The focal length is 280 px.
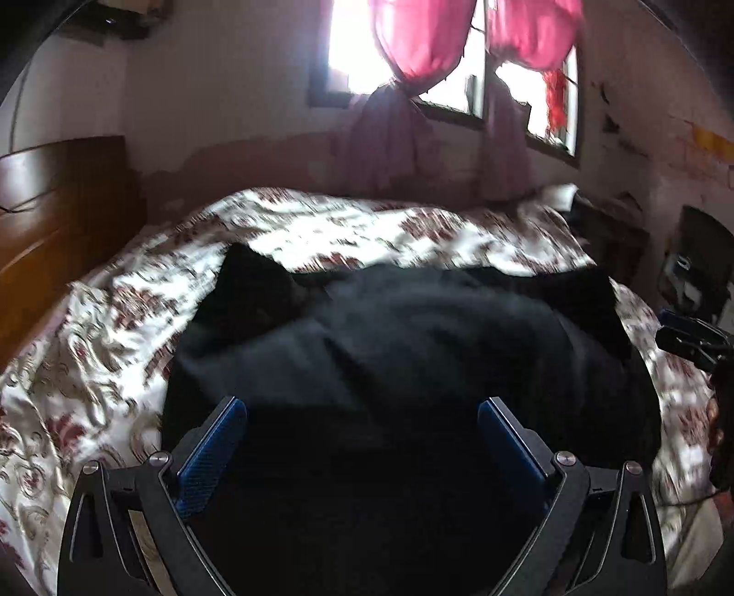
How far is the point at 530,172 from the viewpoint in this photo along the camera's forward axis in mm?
1356

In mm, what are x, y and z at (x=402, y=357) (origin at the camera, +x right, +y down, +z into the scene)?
(24, 25, 166)

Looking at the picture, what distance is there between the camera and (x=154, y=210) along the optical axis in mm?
1109

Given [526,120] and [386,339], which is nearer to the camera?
[386,339]

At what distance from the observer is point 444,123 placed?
1.193 metres

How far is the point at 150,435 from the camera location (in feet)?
0.631

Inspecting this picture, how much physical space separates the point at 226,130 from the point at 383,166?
2.627ft

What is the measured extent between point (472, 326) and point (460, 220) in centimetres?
61.9

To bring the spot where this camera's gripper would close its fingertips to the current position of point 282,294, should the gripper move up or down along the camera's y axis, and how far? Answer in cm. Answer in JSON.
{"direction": "up", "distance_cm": 5.1}

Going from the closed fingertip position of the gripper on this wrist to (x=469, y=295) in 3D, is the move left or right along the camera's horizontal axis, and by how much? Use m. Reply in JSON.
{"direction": "right", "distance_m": 0.080}

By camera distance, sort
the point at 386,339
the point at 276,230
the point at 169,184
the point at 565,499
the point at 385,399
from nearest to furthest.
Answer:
1. the point at 565,499
2. the point at 385,399
3. the point at 386,339
4. the point at 276,230
5. the point at 169,184

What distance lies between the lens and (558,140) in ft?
4.403

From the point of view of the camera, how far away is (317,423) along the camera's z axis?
14.1 centimetres

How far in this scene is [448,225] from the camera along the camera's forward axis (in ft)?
2.257

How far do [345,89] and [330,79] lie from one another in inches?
3.88

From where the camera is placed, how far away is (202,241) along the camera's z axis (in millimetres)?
727

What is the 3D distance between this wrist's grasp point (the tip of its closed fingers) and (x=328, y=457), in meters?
0.045

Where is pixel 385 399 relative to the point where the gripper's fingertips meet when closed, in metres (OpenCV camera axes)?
(0.013, 0.012, 0.020)

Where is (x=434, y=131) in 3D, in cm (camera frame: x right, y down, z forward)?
(37.3, -95.5, 120.3)

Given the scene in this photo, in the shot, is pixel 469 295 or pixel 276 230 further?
pixel 276 230

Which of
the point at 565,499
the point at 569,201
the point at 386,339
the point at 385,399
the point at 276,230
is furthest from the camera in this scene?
the point at 569,201

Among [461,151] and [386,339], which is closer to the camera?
[386,339]

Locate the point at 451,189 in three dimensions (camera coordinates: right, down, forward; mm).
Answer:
(478, -682, 1362)

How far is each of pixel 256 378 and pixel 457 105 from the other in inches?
68.37

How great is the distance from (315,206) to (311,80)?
76.3 centimetres

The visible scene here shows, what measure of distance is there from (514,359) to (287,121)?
140.4cm

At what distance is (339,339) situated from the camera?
17.4cm
